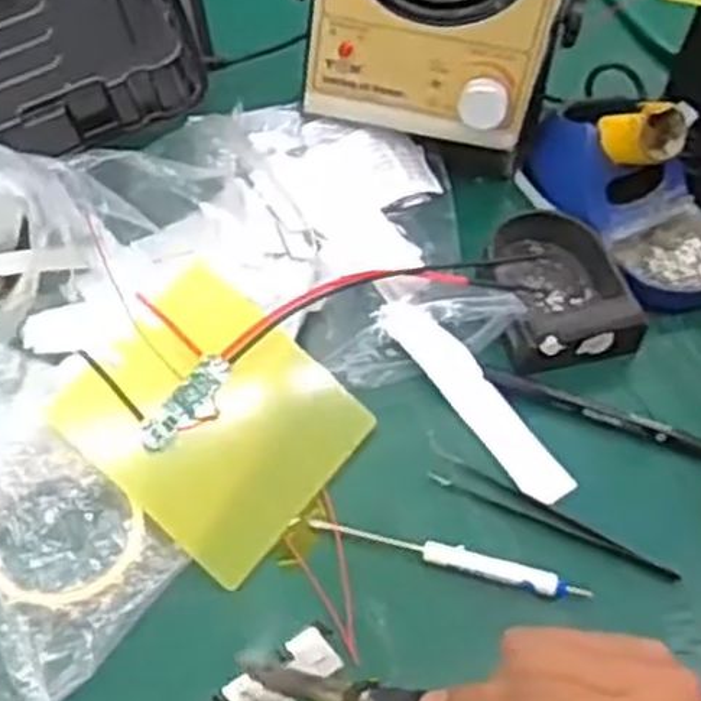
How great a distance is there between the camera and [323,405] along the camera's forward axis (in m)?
0.59

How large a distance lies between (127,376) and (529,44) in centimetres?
30.2

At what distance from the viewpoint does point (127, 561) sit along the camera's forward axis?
52.9 centimetres

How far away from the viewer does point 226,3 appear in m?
1.16

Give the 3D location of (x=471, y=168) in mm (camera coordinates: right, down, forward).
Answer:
(79, -124, 717)

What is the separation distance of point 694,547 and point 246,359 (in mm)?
257

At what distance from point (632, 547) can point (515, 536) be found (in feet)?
0.20

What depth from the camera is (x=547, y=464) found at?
60.3cm

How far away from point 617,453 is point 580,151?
188 millimetres

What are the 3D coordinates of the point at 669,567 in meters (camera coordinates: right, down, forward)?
(0.162, 0.113, 0.571)

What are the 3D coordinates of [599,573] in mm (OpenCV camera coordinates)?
(125, 115, 563)

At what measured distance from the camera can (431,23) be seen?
0.62 metres

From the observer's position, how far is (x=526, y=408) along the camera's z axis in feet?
2.04

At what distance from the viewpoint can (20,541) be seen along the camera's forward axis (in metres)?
0.51

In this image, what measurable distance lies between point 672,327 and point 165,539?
13.09 inches

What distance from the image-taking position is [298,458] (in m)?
0.58

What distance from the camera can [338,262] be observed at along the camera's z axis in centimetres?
65.6
